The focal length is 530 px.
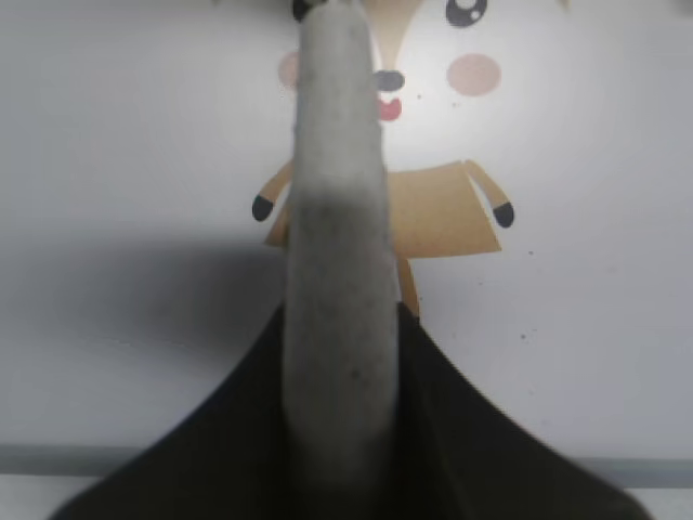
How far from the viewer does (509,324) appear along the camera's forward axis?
13.8cm

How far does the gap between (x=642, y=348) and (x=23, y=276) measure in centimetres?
16.2

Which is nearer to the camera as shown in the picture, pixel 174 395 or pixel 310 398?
pixel 310 398

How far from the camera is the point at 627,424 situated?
0.459ft

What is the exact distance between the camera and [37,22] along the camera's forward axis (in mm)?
134

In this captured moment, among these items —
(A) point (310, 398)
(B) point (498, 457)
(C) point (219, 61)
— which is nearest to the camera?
(B) point (498, 457)

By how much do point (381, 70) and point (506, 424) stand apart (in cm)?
9.0

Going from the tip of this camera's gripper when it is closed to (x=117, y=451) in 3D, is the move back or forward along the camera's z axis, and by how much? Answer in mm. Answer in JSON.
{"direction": "forward", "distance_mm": 23}

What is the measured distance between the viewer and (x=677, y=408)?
0.457ft

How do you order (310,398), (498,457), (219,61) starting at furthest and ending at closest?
(219,61) > (310,398) > (498,457)

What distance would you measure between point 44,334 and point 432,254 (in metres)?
0.104

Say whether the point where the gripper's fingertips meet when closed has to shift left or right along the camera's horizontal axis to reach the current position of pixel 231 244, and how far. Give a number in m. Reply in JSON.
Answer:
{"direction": "left", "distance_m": 0.029}

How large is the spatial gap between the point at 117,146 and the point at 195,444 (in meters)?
0.091

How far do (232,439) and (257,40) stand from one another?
9.7cm

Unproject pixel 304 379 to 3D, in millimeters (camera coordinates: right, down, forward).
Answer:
(-7, 24, 91)

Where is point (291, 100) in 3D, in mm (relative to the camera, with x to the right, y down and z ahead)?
(-14, -35, 133)

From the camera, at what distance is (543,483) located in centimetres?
6.0

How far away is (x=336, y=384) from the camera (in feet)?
0.293

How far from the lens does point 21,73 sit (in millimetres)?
135

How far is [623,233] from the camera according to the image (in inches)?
5.32

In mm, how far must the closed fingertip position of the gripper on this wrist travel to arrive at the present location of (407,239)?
34

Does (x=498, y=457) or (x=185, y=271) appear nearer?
(x=498, y=457)

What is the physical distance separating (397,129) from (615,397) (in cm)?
8.9

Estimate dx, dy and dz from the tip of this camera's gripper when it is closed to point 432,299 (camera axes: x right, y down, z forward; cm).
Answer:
(2.3, -1.0, 1.6)

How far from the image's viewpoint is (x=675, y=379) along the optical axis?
0.455 feet

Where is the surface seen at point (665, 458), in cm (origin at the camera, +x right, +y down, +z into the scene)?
(8.3, 5.8, 14.1)
